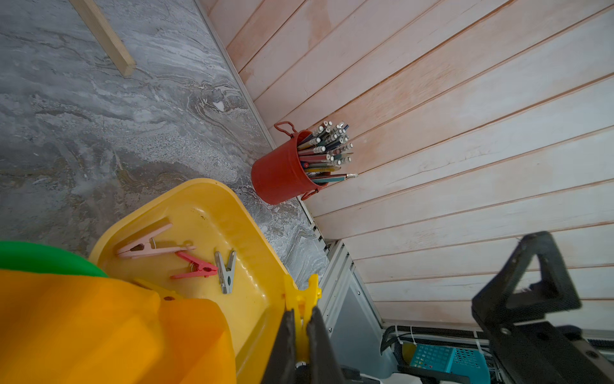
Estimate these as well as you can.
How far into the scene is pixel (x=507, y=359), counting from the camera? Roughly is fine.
Depth: 17 cm.
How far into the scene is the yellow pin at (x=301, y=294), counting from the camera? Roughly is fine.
Depth: 9 cm.
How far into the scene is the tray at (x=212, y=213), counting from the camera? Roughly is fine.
Depth: 30 cm.
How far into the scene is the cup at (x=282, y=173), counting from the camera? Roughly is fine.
Depth: 36 cm.
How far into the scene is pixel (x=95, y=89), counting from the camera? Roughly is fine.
Depth: 25 cm.
